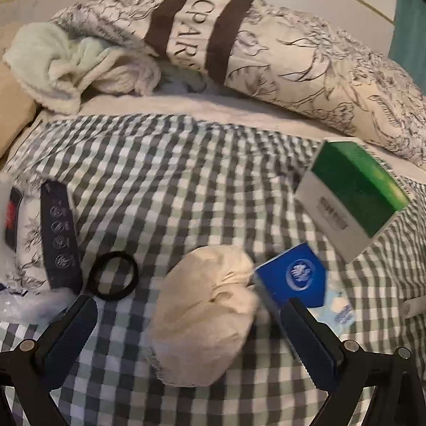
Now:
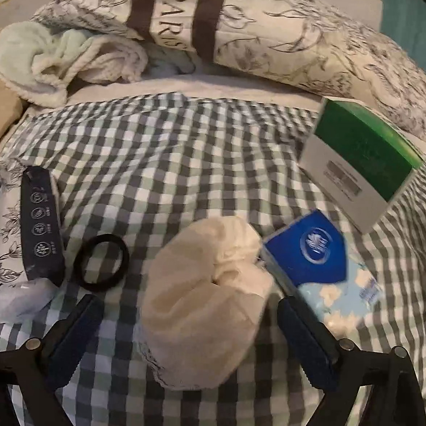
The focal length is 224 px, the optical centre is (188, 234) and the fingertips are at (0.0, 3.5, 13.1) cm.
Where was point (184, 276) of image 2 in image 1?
[187, 294]
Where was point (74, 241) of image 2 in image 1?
[90, 254]
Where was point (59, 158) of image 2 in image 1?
[74, 172]
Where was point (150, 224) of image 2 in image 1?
[157, 245]
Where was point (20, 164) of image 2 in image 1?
[39, 177]
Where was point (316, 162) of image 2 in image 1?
[310, 195]
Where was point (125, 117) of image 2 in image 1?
[138, 137]
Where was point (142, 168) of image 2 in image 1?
[153, 191]
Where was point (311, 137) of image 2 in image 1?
[308, 173]
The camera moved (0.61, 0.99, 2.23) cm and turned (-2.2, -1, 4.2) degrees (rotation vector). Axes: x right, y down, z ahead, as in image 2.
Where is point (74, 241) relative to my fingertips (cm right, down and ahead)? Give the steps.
Same point in image 1: (90, 254)
Lens distortion: too large to triangulate
Depth by eye ~ 13.9 cm
Right of the camera ~ -7.8 cm
Down from the camera ~ 0.5 cm
From the fingertips = (right, down, depth) - fingertips = (-7.8, 0.5, 13.9) - (0.0, 3.5, 13.1) = (-7.8, -3.0, 0.8) cm
Between the fingers? no
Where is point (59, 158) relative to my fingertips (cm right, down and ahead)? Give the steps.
Same point in image 1: (74, 172)
Lens distortion: too large to triangulate
Depth by eye ~ 18.4 cm
Right of the camera ~ -12.7 cm
Down from the camera ~ -7.4 cm
From the fingertips = (right, down, depth) - fingertips = (-12.7, -7.4, 18.4) - (0.0, 3.5, 13.1) = (-12.7, -10.9, 5.3) cm
Between the fingers? no
